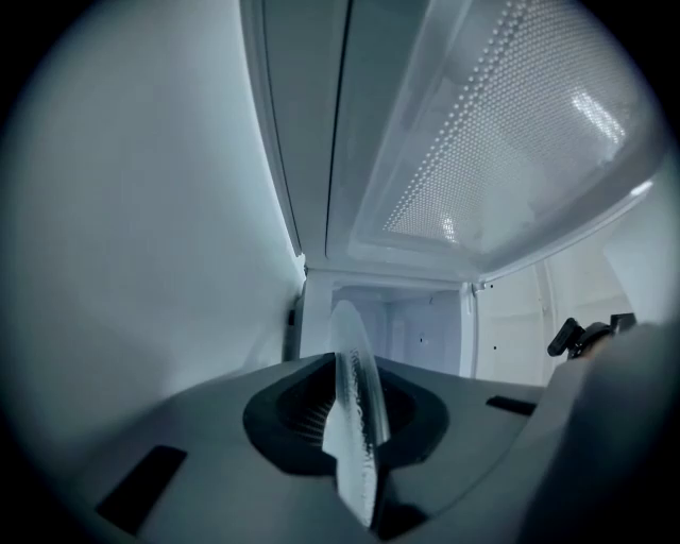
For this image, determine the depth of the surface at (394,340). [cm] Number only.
38.2
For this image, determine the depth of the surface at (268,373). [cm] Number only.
7.2
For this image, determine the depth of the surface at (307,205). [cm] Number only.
7.6
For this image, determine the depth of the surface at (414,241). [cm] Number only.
11.8
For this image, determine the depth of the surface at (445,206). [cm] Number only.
8.1
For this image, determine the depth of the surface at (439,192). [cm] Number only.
7.2
